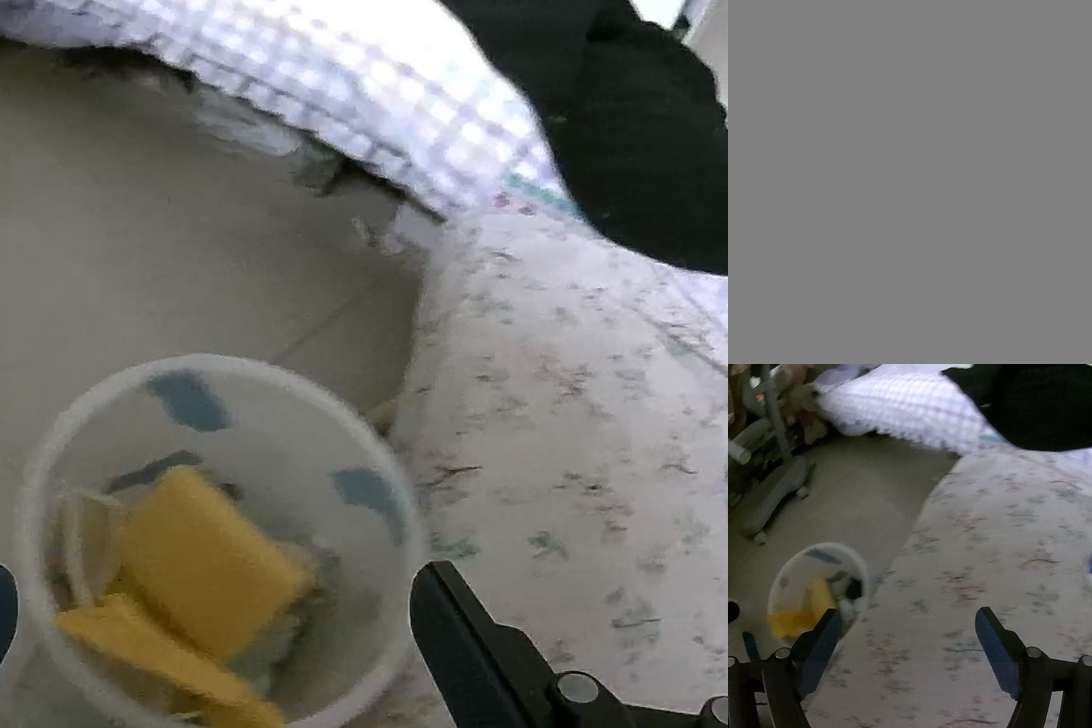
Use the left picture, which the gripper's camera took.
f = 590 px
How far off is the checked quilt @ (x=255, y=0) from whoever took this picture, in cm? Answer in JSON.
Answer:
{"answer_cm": 59}
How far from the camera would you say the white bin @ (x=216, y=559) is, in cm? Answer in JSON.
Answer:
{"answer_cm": 24}
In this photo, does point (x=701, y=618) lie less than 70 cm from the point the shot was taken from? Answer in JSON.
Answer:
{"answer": true}
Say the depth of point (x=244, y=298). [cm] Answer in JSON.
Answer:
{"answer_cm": 75}
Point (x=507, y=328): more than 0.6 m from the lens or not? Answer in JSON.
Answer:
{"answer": false}
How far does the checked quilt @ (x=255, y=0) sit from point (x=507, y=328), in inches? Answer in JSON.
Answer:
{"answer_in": 20}
